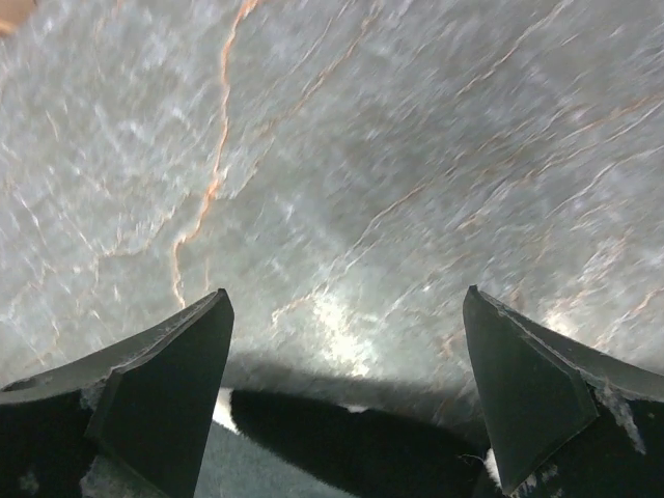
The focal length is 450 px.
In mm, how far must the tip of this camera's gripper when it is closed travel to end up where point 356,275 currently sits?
49

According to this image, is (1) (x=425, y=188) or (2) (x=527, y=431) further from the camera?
(1) (x=425, y=188)

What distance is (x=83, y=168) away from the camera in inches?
9.32

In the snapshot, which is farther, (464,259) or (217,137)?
(217,137)

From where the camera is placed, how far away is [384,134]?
0.600 ft

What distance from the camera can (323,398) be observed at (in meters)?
0.214

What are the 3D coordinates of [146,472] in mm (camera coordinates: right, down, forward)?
(-36, 44, 89)

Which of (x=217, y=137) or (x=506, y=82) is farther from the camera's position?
(x=217, y=137)

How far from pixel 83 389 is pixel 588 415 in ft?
0.263

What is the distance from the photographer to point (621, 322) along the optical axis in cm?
16.5

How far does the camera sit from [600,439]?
6.6 cm

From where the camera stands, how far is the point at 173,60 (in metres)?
0.208

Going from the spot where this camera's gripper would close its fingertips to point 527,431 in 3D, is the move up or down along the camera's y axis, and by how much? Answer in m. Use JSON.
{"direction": "down", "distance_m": 0.022}

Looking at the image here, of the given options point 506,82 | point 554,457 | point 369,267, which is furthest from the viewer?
point 369,267

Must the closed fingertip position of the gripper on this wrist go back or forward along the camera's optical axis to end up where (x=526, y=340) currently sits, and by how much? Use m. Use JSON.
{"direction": "back", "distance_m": 0.054}

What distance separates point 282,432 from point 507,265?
0.118m

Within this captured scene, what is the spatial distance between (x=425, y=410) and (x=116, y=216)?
181 millimetres

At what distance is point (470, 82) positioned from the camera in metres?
0.169

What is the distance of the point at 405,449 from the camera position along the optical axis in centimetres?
18.1

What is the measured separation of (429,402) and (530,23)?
0.157 metres

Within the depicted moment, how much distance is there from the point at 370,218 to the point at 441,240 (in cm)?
3.1

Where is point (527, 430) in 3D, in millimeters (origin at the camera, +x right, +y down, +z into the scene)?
(42, 39, 94)

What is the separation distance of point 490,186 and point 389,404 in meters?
0.106

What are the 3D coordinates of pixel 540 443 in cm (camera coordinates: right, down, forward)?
(4.2, 3.9, 8.8)

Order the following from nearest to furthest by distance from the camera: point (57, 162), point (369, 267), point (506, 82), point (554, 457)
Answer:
point (554, 457), point (506, 82), point (369, 267), point (57, 162)

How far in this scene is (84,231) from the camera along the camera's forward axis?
24.4 centimetres

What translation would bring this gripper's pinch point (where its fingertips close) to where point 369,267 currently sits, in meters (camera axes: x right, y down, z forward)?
(0.012, -0.009, 0.046)
